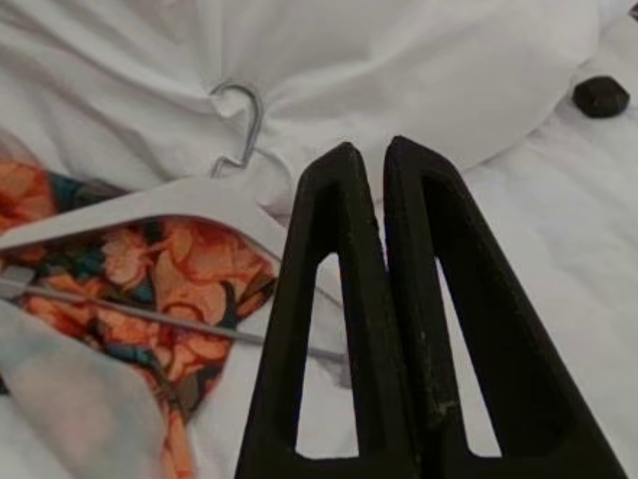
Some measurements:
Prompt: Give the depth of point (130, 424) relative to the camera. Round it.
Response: 73 cm

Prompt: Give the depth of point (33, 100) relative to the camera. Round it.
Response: 88 cm

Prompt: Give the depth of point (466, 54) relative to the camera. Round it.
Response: 89 cm

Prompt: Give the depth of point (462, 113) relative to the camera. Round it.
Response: 92 cm

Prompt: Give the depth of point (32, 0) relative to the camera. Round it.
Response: 85 cm

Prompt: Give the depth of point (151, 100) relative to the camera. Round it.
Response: 85 cm

